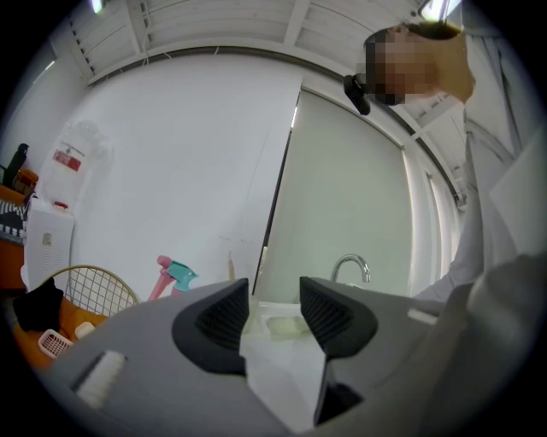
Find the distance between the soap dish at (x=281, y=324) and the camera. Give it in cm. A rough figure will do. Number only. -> 33
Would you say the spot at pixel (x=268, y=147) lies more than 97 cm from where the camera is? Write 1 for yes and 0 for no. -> 0
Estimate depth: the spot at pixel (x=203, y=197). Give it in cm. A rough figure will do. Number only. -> 43
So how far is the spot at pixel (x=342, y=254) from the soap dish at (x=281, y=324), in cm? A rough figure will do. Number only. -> 52
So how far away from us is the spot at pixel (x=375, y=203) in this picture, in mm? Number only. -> 834
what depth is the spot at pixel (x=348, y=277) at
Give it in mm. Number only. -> 659
